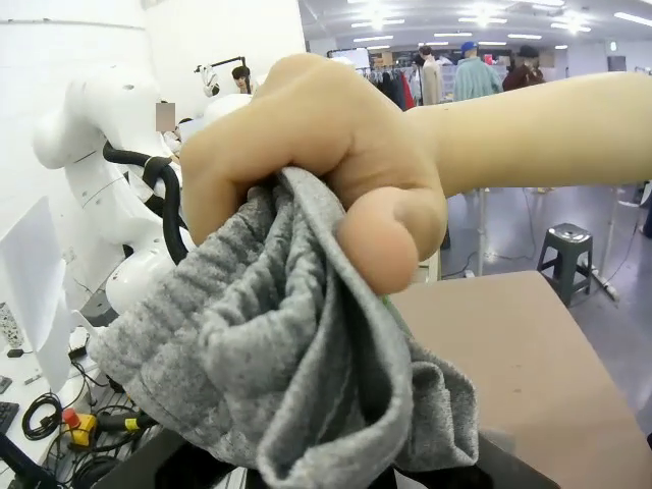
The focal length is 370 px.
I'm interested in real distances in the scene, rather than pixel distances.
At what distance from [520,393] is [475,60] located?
3.747m

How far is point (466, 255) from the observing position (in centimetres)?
276.4

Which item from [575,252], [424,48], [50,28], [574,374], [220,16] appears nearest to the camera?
[574,374]

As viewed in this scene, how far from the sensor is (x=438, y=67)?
449.7cm

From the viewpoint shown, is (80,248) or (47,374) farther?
(80,248)

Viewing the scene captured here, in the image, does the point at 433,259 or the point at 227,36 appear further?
the point at 227,36

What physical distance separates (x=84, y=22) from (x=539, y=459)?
4.348m

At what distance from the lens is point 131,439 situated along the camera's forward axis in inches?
26.69

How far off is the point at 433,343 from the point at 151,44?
4.797 meters

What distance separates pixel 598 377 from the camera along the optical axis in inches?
19.43

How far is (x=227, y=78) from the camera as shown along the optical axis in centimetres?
233.4

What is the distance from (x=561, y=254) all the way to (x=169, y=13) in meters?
4.759

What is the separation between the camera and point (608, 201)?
10.465 ft

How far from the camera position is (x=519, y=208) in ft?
11.208

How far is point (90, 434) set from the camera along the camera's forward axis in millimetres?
671

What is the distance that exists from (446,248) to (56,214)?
10.827 feet

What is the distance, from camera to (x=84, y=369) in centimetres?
83.0

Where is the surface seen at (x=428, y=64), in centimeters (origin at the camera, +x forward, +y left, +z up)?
(449.3, -138.9, 263.2)

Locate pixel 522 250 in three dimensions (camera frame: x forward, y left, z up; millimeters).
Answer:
(2667, -1553, 42)

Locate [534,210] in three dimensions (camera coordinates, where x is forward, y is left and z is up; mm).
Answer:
(3309, -2089, 455)

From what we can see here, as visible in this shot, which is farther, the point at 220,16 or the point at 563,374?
the point at 220,16

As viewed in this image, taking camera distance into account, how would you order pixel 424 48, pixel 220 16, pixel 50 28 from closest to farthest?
pixel 50 28 → pixel 220 16 → pixel 424 48

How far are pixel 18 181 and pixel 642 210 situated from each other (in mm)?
5762
